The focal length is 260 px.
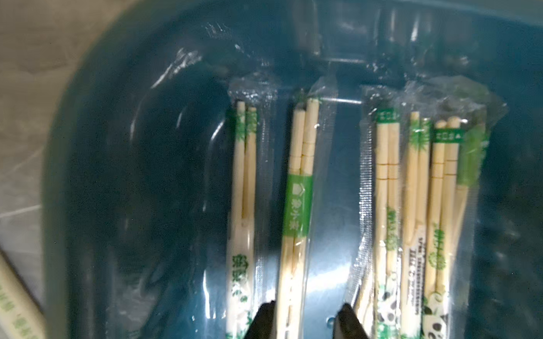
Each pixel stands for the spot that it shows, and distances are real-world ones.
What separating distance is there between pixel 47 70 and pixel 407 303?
0.181m

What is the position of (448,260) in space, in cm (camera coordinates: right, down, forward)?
(8.2, 4.0, 11.0)

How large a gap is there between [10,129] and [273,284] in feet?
0.407

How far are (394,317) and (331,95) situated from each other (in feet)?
0.341

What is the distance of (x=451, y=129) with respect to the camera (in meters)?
0.103

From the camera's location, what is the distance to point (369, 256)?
0.120 meters

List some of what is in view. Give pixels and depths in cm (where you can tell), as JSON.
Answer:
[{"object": "paired disposable chopsticks", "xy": [298, 204], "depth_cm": 11.5}, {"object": "storage box", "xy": [64, 204]}]

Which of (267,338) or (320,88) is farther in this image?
(320,88)

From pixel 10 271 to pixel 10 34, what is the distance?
9.1 centimetres

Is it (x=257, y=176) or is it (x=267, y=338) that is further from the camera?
(x=257, y=176)

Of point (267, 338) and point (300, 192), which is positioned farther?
point (300, 192)

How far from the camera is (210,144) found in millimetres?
116

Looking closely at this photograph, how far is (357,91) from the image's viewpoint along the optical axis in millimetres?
111

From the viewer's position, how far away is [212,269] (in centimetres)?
12.1

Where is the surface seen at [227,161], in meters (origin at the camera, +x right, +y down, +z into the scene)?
(-0.019, -0.003, 0.117)

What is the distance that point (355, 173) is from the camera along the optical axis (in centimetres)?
11.6

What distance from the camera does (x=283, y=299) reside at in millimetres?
119

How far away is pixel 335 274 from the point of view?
12.3 cm
